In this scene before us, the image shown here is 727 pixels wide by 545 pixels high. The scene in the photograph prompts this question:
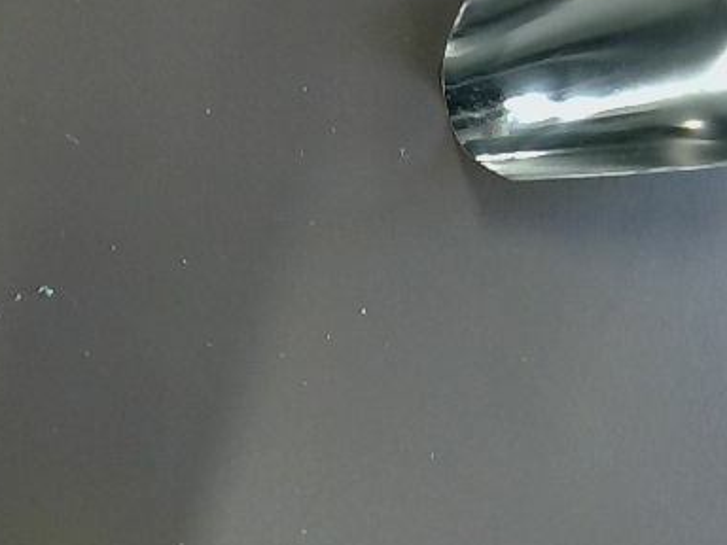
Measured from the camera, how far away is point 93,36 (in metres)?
0.33

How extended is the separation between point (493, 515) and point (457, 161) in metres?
0.14

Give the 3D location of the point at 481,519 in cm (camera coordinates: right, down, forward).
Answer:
(4.5, 9.5, 33.2)

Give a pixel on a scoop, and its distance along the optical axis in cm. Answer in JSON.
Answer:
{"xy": [665, 31], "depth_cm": 30.8}

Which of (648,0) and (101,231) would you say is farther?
(101,231)

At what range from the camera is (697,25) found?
30.8 cm

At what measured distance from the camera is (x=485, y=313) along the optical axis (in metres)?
0.33

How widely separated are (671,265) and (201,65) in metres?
0.19

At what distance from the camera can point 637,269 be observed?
33.3cm

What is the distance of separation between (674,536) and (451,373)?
108 mm

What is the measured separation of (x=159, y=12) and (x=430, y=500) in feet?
0.69

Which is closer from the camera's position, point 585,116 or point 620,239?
point 585,116

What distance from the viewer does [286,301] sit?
0.33 metres

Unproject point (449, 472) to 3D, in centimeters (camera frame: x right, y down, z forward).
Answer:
(3.3, 7.6, 33.2)

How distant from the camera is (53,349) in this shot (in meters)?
0.33

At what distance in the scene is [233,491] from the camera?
1.086 ft

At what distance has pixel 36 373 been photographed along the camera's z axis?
0.33 meters
